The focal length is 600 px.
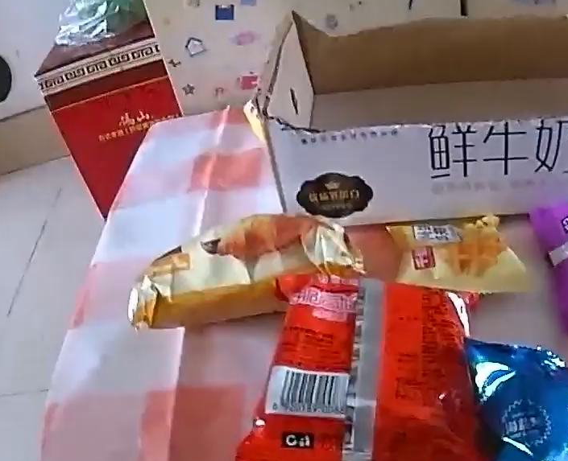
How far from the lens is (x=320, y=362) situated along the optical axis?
0.227m

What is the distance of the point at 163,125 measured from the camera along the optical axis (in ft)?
1.783

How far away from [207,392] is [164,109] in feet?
1.749

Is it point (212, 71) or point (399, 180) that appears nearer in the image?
point (399, 180)

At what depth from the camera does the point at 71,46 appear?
2.450 feet

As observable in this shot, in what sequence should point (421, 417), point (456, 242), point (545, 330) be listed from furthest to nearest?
point (456, 242) > point (545, 330) > point (421, 417)

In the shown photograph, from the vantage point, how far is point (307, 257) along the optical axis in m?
0.288

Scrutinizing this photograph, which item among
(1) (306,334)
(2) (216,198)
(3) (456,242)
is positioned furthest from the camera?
(2) (216,198)

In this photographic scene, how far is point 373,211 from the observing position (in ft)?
1.127

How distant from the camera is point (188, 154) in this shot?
1.574 feet

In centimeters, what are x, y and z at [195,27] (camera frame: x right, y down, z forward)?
(-7.7, -18.0, 50.3)

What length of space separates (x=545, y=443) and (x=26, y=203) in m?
1.041

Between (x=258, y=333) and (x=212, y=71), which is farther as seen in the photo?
(x=212, y=71)

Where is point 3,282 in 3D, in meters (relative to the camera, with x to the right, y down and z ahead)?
(-0.444, 0.068, 0.879)

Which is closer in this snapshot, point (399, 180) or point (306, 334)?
point (306, 334)

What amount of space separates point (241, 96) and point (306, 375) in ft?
1.219

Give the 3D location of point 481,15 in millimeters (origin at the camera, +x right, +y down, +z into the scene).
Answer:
(166, -191, 477)

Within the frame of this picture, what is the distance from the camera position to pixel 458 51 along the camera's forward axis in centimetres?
47.2

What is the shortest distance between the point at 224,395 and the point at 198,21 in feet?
1.122

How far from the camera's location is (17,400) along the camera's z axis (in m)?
0.689

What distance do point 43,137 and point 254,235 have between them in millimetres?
953

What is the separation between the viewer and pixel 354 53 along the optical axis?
485mm

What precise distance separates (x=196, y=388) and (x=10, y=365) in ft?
1.843
